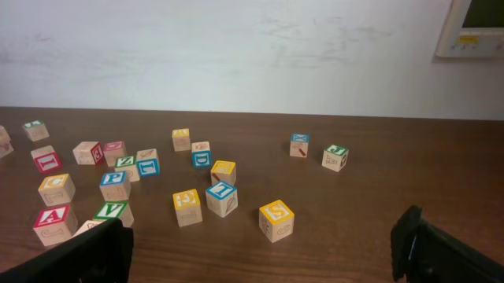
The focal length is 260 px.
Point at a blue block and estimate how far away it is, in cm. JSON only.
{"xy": [201, 156], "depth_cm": 43.2}
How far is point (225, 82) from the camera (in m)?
0.61
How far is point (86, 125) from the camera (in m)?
0.59
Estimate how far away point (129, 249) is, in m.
0.09
